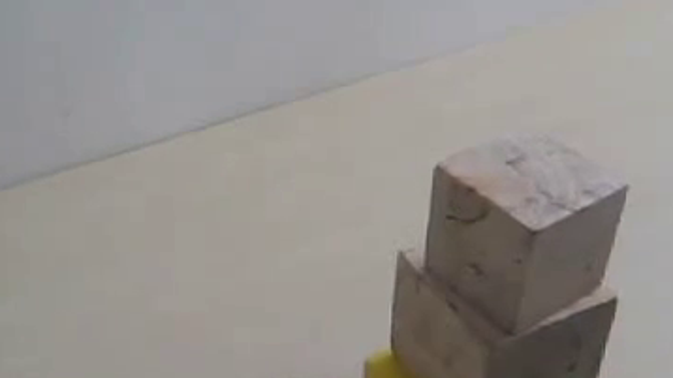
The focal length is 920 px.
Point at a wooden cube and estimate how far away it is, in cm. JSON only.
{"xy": [523, 213], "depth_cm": 25.6}
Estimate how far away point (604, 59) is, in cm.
80.5
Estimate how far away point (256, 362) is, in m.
0.529
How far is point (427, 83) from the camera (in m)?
0.780
